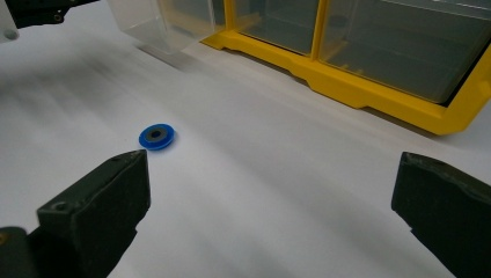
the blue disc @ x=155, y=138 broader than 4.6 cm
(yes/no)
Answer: No.
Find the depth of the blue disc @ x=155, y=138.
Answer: Approximately 8.2 in.
